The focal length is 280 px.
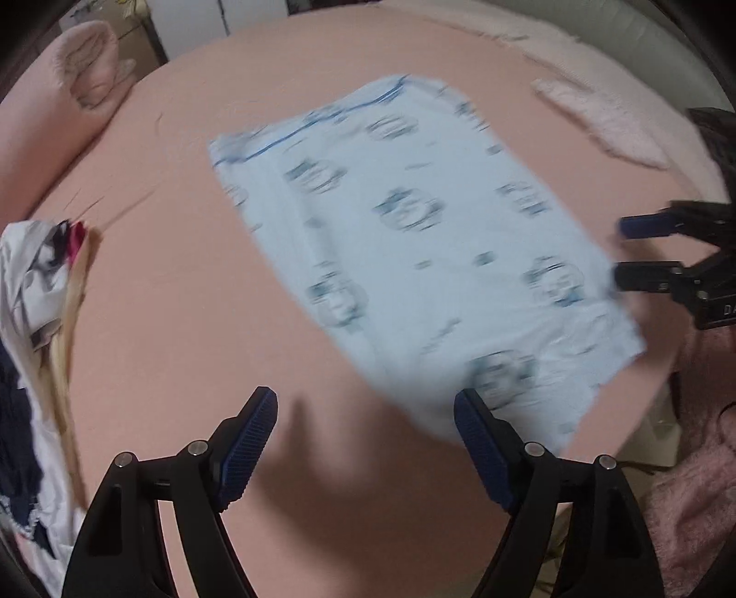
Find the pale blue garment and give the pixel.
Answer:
[404, 239]

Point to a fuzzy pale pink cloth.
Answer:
(602, 124)

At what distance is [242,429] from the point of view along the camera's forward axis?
0.08m

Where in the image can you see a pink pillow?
(87, 65)
